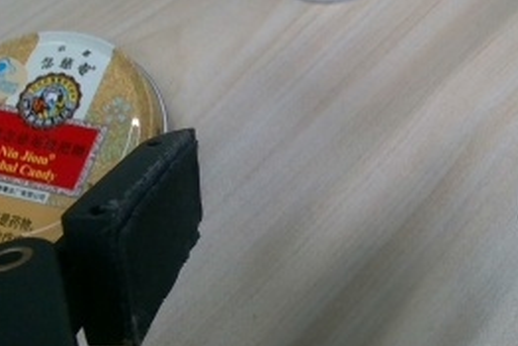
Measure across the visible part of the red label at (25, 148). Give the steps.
True span ~ 1.5 cm
Edges: (19, 180), (29, 128)
Span in the image = sqrt((29 - 19)**2 + (180 - 128)**2) = 53 px
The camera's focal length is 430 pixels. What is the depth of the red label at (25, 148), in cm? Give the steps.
Depth = focal length * true span / span in the image = 430 * 1.5 / 53 = 12.2 cm
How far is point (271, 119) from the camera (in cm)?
14.8
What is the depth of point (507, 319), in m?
0.125
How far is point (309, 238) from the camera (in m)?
0.134
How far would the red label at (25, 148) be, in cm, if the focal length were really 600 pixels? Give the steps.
Depth = focal length * true span / span in the image = 600 * 1.5 / 53 = 17.0 cm
